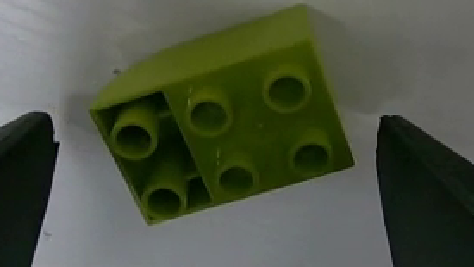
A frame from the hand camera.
In reality, the green brick at (x=226, y=117) is 44 mm wide.
